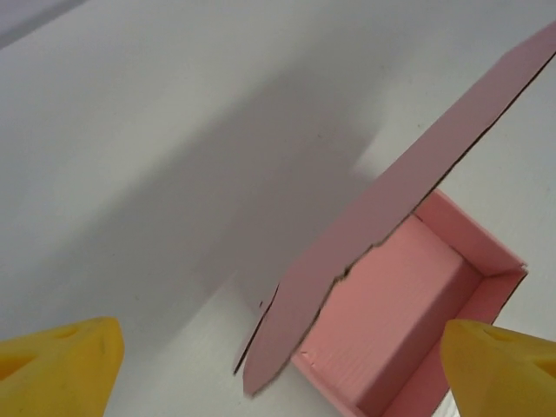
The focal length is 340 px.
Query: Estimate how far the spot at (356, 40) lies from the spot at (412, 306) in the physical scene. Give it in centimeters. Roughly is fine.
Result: approx. 26 centimetres
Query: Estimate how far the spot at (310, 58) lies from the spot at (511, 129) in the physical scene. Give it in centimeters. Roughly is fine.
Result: approx. 20 centimetres
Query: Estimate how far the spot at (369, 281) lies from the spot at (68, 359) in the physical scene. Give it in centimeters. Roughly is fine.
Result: approx. 21 centimetres
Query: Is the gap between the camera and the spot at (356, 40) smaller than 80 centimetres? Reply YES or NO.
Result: YES
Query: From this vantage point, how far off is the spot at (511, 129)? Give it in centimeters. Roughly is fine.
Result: approx. 31 centimetres
